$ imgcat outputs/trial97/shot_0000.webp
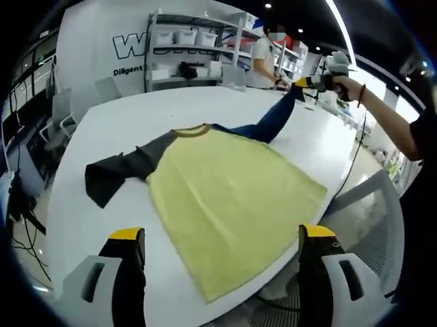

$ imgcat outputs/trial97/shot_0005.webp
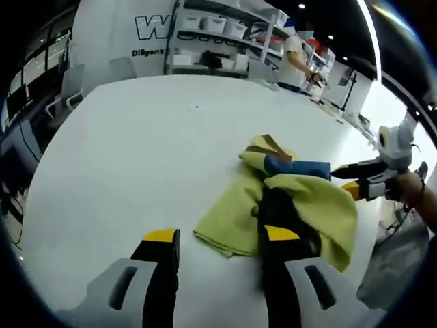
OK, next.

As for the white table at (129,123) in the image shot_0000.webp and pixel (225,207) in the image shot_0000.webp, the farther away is the white table at (129,123) in the image shot_0000.webp.
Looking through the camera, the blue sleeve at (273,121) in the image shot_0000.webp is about 44 centimetres away.
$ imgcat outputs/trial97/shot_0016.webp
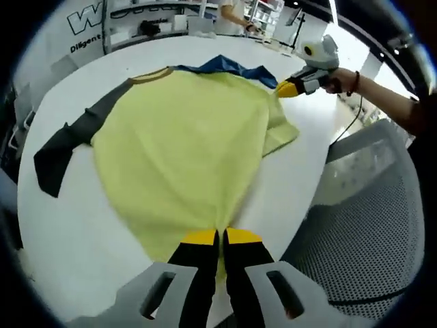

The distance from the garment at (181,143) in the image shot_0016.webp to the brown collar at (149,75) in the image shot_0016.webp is 26 centimetres.
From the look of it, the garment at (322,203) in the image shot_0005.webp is 14 centimetres from the camera.
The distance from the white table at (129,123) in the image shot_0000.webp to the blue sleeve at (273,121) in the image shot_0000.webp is 54 centimetres.
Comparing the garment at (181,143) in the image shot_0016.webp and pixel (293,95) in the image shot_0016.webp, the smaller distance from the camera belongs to the garment at (181,143) in the image shot_0016.webp.
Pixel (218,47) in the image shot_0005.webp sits 205 centimetres from the camera.
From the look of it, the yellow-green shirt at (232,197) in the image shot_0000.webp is 28 centimetres from the camera.
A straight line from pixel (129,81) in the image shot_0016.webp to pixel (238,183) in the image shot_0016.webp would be 35 centimetres long.
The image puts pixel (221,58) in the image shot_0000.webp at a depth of 257 centimetres.
